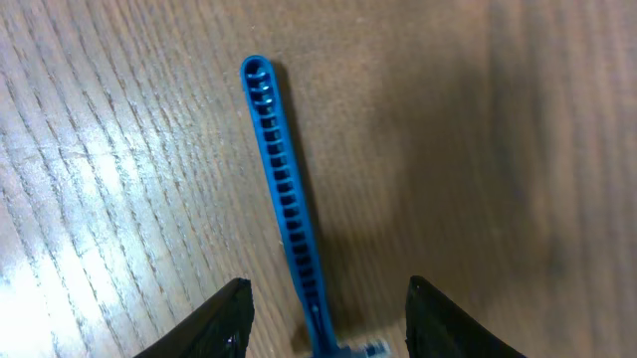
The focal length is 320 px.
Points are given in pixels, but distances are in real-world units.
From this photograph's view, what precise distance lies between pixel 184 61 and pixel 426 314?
0.360ft

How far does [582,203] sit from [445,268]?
6.9cm

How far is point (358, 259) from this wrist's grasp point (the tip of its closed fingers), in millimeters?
36

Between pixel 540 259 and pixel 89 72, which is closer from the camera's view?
pixel 89 72

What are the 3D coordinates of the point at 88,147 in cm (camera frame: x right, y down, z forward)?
(-7.9, -1.1, 10.9)

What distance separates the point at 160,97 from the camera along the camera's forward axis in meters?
0.111

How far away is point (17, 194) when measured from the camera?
0.107m

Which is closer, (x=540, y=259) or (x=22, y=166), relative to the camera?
(x=22, y=166)

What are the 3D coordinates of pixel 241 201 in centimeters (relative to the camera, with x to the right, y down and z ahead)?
(-2.9, 0.8, 11.8)

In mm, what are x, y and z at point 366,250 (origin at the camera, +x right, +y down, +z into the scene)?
(18, 27, 127)

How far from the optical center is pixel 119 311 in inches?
4.56

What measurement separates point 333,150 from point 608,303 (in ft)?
0.482

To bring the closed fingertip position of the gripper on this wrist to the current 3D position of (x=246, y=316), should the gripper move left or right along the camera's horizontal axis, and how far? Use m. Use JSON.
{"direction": "left", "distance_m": 0.023}

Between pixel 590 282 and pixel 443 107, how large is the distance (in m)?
0.107

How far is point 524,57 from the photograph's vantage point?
12.9 centimetres

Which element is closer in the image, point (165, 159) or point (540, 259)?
point (165, 159)

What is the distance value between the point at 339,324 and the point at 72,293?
3.87 inches

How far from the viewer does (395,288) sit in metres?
0.131

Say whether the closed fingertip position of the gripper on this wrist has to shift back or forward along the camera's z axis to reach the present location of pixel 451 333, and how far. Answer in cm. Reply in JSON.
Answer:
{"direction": "back", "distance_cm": 2.6}

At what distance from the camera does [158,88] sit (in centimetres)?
11.0

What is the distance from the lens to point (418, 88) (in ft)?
0.407

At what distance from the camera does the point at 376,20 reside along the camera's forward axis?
11.9cm

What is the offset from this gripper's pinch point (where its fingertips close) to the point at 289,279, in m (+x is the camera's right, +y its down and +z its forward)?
(-0.011, 0.005, 0.029)

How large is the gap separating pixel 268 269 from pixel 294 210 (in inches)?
1.01

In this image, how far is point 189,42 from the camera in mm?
110
